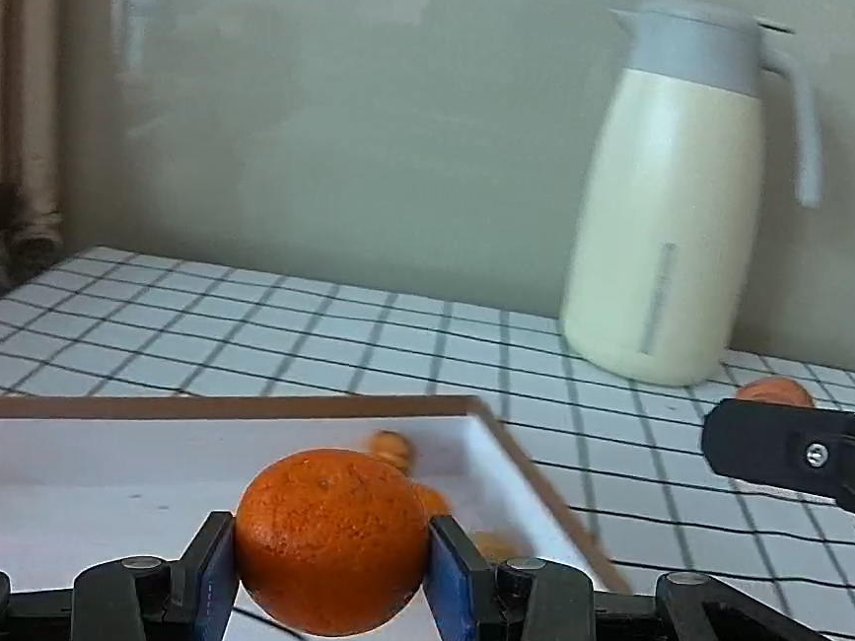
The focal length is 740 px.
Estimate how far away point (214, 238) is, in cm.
67.3
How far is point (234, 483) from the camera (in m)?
0.333
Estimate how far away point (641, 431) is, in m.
0.432
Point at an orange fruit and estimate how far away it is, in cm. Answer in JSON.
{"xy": [330, 529], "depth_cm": 12.5}
